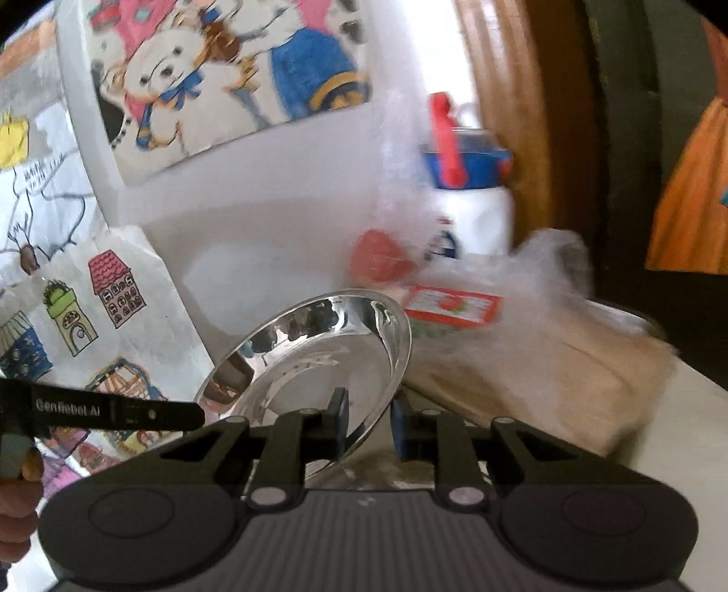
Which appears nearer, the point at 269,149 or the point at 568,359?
the point at 568,359

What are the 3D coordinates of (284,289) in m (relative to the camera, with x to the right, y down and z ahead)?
(-0.080, -0.026, 0.318)

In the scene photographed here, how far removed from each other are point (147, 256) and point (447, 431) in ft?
0.82

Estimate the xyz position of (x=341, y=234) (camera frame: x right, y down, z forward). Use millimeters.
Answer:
(-26, -82, 333)

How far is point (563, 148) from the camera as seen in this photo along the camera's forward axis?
0.30 meters

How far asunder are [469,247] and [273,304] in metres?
0.19

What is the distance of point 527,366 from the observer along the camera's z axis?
0.21 meters

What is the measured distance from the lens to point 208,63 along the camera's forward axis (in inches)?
7.65

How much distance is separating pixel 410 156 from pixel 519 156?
0.392 ft

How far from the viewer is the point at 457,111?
0.32 meters

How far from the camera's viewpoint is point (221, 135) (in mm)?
229

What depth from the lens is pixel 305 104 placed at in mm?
261

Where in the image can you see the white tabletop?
[701,410]

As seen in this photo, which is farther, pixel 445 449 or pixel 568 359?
pixel 568 359

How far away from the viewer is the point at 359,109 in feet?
0.96

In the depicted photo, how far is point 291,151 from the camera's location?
0.27m

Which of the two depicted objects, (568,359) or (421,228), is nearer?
(568,359)

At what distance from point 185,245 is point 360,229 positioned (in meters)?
0.17
